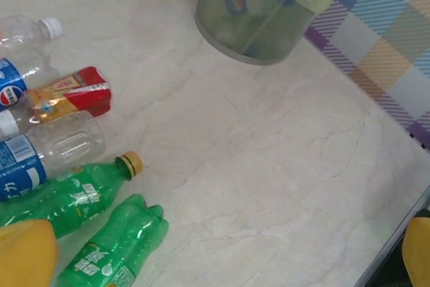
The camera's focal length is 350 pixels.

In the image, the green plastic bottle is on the left.
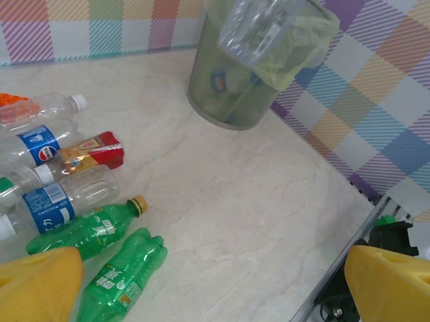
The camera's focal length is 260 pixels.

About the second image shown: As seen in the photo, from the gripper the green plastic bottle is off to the left.
